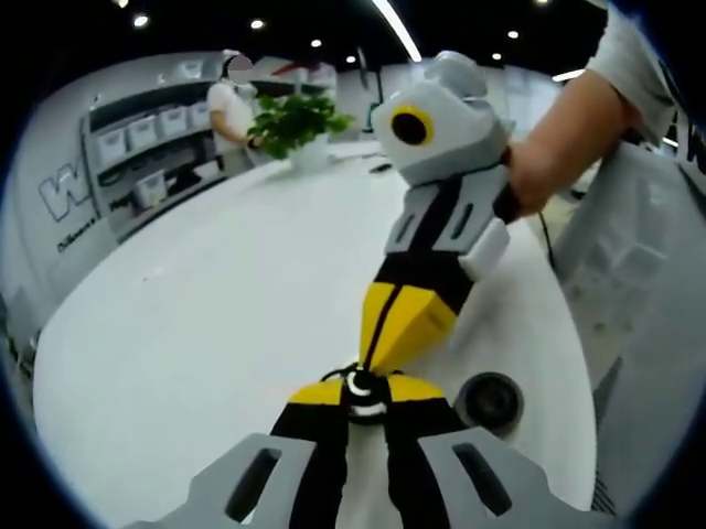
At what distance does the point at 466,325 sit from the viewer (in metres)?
0.167

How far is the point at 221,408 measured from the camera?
0.123 metres

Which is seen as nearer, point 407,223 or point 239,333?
point 407,223

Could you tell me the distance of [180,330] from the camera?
186 mm

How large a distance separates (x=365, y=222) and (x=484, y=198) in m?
0.242

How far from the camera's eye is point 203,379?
0.141 metres

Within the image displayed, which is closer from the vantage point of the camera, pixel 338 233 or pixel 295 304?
pixel 295 304

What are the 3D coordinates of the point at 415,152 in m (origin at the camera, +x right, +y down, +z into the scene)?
(0.035, -0.074, 0.131)

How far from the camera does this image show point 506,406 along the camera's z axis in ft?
0.309

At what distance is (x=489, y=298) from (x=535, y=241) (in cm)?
15.6

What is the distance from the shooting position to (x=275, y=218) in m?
0.398

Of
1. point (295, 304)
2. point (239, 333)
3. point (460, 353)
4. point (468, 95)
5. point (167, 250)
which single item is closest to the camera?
point (468, 95)

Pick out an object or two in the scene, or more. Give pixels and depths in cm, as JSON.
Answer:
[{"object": "small metal wheel", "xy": [363, 388], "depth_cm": 12.0}]

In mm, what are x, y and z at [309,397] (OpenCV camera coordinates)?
(-21, 53, 87)

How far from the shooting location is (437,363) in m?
0.144

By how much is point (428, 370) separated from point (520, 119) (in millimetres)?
5203

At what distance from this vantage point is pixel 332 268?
0.817 ft

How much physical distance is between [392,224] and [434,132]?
21.2cm
